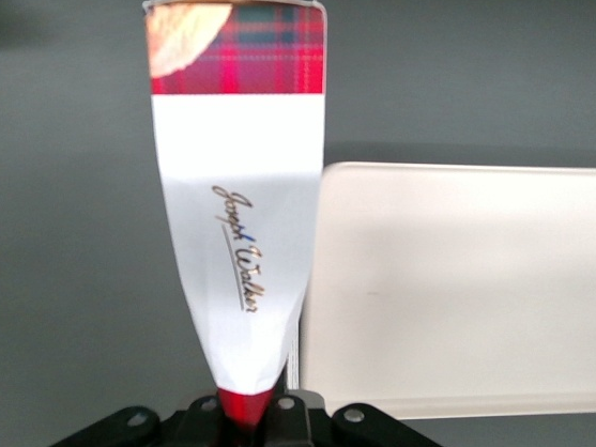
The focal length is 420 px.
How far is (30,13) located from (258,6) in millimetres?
296

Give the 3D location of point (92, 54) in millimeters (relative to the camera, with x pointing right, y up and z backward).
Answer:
(-153, 127, -306)

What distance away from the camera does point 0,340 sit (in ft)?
1.117

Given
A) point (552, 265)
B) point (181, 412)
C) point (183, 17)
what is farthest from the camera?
point (552, 265)

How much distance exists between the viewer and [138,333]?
13.92 inches

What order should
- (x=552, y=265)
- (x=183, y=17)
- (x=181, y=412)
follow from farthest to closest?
(x=552, y=265) > (x=181, y=412) > (x=183, y=17)

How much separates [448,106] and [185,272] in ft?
1.009

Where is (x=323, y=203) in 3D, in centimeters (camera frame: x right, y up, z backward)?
(2.1, 1.6, -35.0)

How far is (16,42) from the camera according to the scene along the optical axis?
299 millimetres

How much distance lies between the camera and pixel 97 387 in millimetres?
359

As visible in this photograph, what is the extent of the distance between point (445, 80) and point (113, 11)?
262 mm

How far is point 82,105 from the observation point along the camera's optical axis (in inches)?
12.29

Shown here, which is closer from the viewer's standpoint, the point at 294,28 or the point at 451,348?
the point at 294,28

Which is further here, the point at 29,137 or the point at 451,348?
the point at 451,348

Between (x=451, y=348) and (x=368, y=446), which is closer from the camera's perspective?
(x=368, y=446)

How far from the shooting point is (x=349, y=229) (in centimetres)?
35.8

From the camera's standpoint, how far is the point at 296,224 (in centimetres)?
10.4

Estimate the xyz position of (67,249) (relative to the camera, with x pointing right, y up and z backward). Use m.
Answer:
(-0.189, -0.022, -0.333)

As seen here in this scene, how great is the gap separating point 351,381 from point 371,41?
0.297 meters

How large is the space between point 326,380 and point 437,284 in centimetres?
13.4

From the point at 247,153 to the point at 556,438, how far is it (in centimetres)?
49.7

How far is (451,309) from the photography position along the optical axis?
0.387m

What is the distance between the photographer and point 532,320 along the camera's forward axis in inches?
15.74
